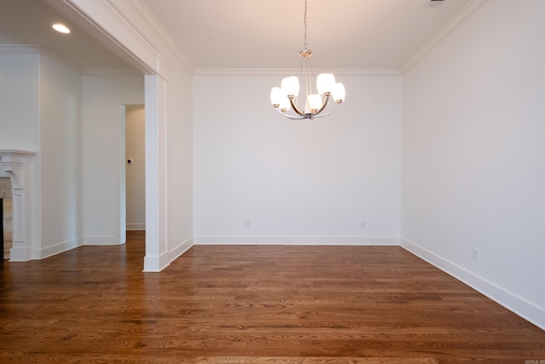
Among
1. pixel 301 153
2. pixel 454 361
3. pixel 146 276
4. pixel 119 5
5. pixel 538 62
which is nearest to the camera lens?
pixel 454 361

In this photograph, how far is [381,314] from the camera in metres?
2.17

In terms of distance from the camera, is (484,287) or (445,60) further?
(445,60)

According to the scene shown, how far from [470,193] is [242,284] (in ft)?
8.72

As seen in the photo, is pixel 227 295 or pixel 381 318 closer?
pixel 381 318

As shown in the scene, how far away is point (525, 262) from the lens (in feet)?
7.00

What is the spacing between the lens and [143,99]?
4.41 meters

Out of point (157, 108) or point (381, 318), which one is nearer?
point (381, 318)

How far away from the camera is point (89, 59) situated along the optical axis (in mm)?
3938

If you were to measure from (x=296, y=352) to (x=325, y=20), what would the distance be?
3273mm

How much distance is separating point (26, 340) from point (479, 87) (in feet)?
14.8

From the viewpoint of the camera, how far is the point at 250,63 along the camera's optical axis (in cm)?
411

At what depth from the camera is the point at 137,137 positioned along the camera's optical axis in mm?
5805

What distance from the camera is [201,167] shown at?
4465 mm

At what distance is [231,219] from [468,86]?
373cm

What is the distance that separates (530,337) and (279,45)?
3863 mm

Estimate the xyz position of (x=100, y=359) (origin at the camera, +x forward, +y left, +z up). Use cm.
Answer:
(164, 110, -113)

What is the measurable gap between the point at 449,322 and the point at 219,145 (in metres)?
3.79

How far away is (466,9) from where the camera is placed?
2.75 meters

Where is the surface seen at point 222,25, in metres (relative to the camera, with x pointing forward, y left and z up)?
(3.06, 0.59, 1.87)

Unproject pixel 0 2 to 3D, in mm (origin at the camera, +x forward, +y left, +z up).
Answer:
(2580, 2739, 1800)

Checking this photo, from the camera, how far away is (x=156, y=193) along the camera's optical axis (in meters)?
3.21

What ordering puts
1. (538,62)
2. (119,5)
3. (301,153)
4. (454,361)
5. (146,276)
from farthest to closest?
1. (301,153)
2. (146,276)
3. (119,5)
4. (538,62)
5. (454,361)
